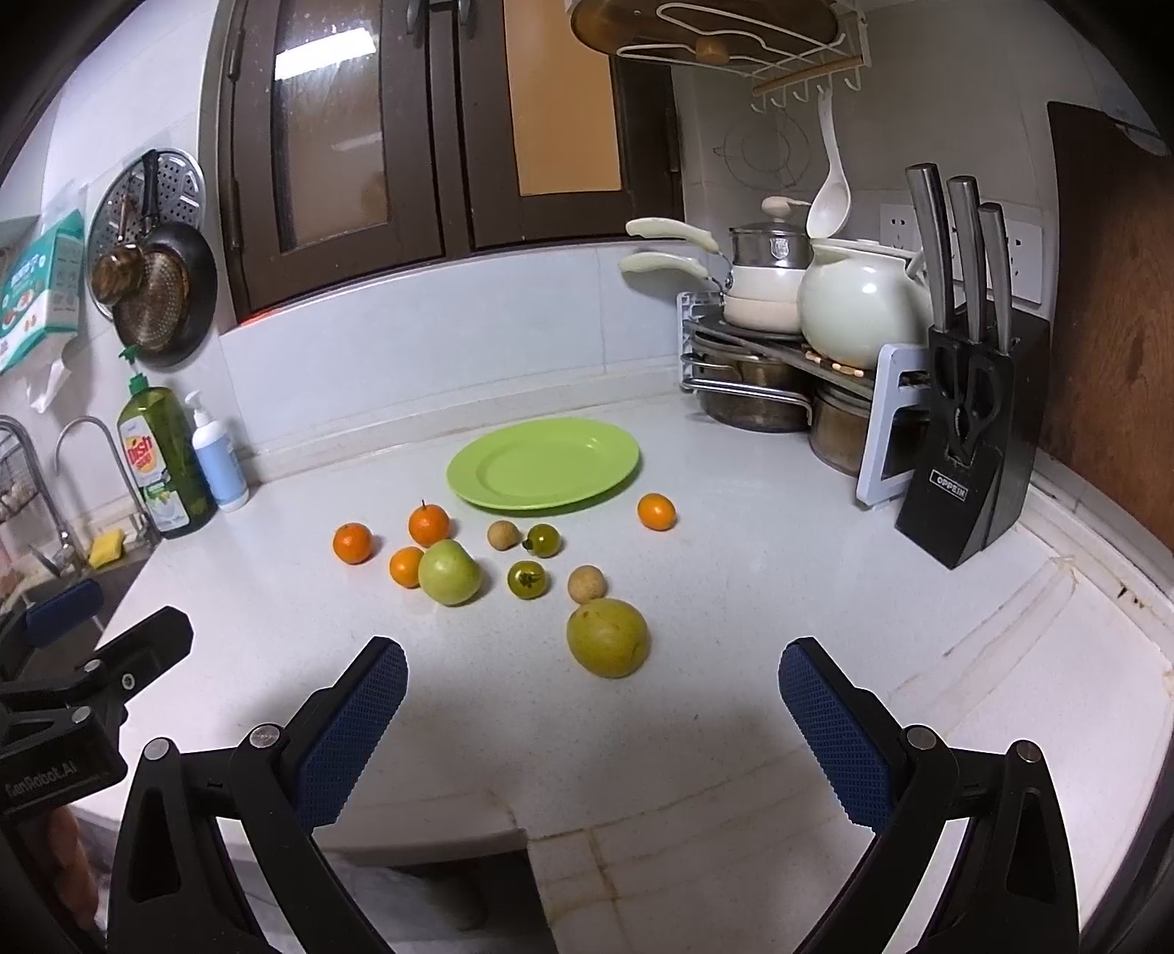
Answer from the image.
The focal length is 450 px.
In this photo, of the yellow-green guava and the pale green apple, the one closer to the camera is the yellow-green guava.
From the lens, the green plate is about 0.527 metres away.
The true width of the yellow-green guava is 0.052 metres.
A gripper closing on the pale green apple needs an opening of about 0.051 metres.
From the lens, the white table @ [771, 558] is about 0.357 metres away.
